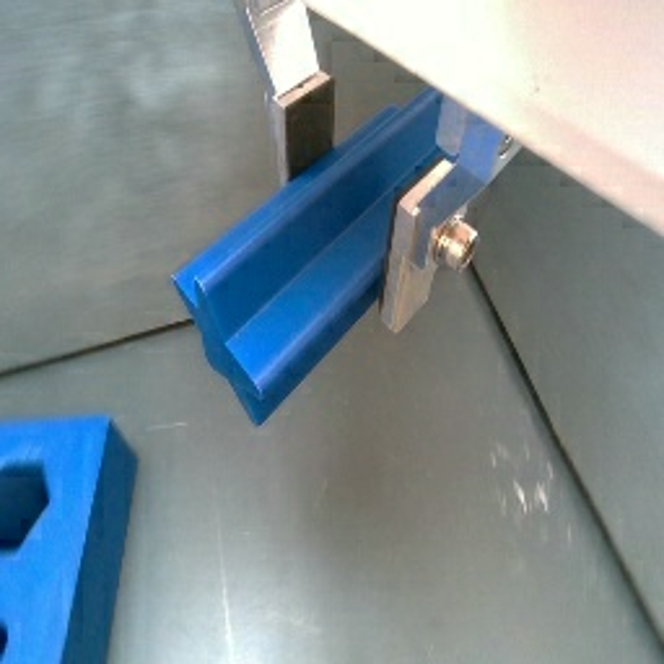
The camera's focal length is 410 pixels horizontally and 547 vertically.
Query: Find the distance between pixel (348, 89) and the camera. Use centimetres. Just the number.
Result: 33.6
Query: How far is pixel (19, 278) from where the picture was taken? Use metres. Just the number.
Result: 0.313
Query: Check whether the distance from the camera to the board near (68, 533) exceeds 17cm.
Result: yes
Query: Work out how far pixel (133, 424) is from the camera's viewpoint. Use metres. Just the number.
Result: 0.308
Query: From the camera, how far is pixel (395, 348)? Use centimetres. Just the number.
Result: 34.1
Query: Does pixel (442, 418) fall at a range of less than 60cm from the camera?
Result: yes
